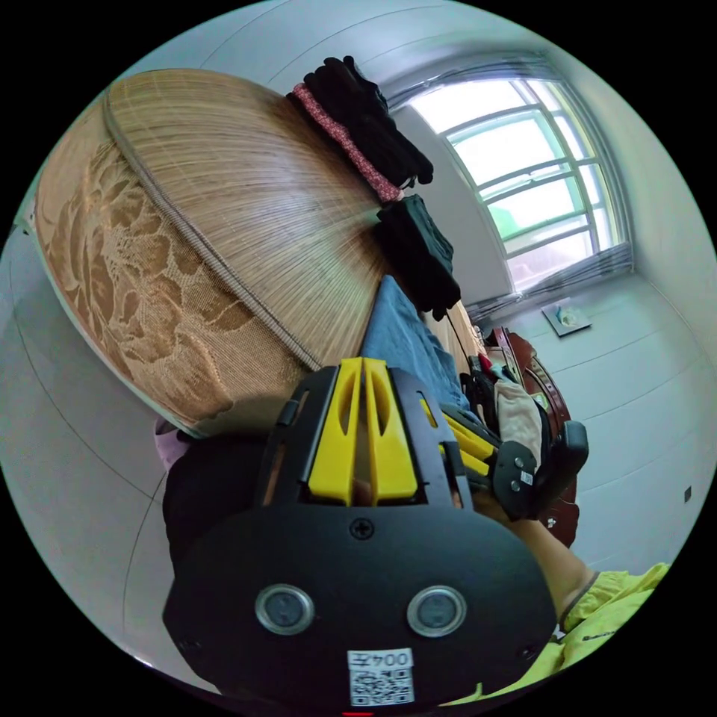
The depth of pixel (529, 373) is 2.1 m.
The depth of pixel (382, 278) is 0.5 m.
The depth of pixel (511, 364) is 2.1 m.
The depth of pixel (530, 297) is 2.6 m.
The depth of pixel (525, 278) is 2.6 m.
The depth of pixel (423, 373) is 0.5 m.
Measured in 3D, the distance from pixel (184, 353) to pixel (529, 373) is 3.0 m.
